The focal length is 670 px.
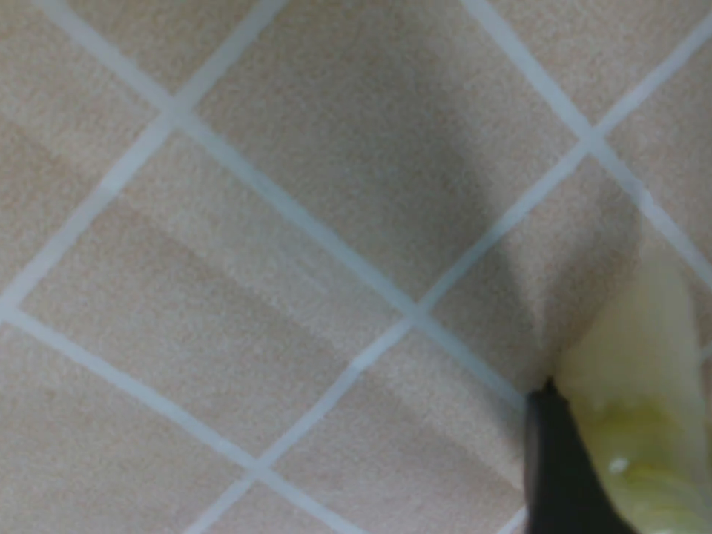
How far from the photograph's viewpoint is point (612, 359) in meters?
0.112

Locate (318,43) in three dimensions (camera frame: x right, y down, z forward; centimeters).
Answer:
(-0.5, -3.0, 9.2)

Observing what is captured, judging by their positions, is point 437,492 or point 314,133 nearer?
point 314,133

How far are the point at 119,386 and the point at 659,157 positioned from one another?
3.61 inches

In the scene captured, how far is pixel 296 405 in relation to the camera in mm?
112

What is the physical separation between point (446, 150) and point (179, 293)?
0.149 feet

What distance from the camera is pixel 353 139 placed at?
9.7 centimetres

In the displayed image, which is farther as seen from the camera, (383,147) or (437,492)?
(437,492)

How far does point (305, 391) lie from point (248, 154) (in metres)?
0.040

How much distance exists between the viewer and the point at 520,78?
97 millimetres

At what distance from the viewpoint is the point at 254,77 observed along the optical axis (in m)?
0.093

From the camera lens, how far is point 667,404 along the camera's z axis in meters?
0.112

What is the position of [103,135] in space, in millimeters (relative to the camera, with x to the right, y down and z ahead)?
(-34, -18, 93)

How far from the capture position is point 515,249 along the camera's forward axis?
107 mm

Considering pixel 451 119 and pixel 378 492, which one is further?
pixel 378 492

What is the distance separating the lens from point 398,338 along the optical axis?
110 millimetres

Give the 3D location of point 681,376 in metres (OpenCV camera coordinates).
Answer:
(0.056, 0.019, 0.113)

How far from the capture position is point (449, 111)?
98 mm

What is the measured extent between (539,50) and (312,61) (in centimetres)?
3.3

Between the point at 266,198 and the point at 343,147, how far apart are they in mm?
13

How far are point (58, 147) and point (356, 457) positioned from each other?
2.67 inches
